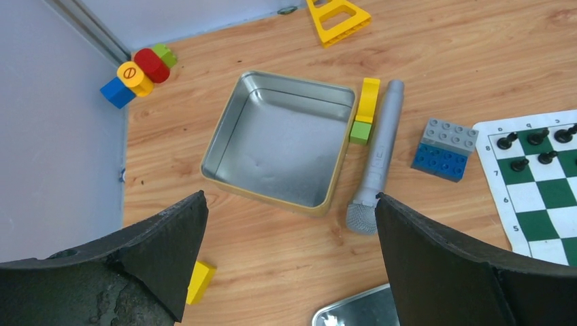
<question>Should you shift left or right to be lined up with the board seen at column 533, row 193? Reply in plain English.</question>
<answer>With the gripper as reference, the board sits to the right.</answer>
